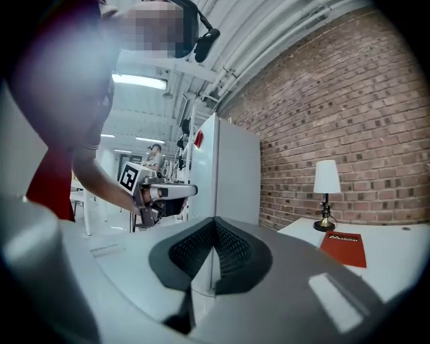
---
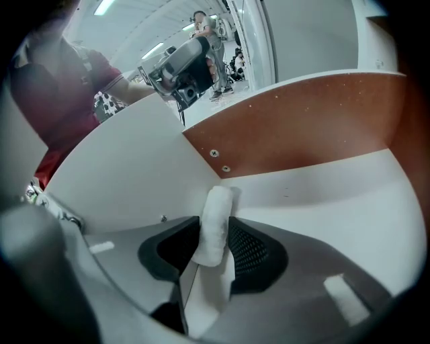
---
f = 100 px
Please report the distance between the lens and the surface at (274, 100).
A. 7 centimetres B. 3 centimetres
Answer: A
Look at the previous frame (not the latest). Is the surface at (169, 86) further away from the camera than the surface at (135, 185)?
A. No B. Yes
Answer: B
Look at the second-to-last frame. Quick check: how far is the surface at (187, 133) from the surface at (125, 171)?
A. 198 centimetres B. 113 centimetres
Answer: B
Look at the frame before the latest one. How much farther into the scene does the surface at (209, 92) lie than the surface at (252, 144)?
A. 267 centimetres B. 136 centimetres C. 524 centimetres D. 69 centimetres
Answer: D
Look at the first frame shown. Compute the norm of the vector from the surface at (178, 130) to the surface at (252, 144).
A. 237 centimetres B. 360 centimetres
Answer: B
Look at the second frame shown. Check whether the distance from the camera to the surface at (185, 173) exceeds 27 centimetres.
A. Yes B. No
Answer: B
